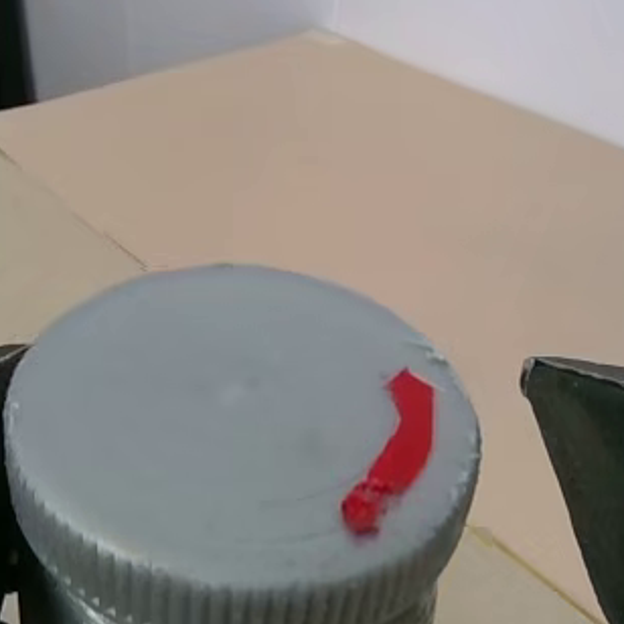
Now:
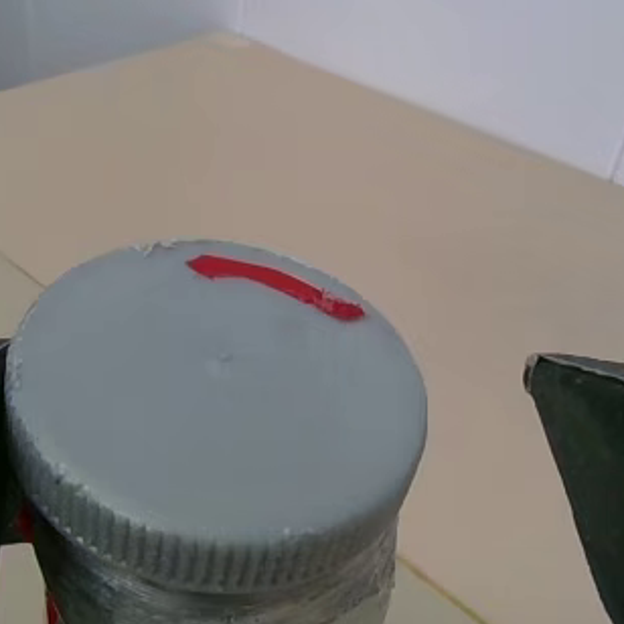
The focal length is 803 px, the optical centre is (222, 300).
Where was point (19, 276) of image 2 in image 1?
[123, 257]
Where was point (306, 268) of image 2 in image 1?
moved
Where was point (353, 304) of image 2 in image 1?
moved
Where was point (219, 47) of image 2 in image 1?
[314, 45]
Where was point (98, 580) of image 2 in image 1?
on the gripper
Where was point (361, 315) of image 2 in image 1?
moved
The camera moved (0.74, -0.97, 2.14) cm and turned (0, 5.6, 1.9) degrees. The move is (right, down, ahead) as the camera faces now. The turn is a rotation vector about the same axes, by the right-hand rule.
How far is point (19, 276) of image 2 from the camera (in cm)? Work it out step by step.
Same point in image 1: (123, 257)
Lens distortion: small
With the camera's turn undone = (123, 257) rotated by (0, -5.6, -1.9) degrees = (41, 261)
Disparity in x = 41 − 19 = 22 px
Pixels from centre = 41 − 222 = -181 px
Depth = (focal length × move right − pixels from centre × move ahead) ÷ disparity = (803 × 0.74 − (-181) × 2.14) ÷ 22 = (594.22 − (-387.34)) ÷ 22 = 981.56 ÷ 22 = 44.6 cm
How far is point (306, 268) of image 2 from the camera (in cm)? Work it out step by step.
Same point in image 1: it moved, so can't triangulate
Depth ≈ 9.4 cm
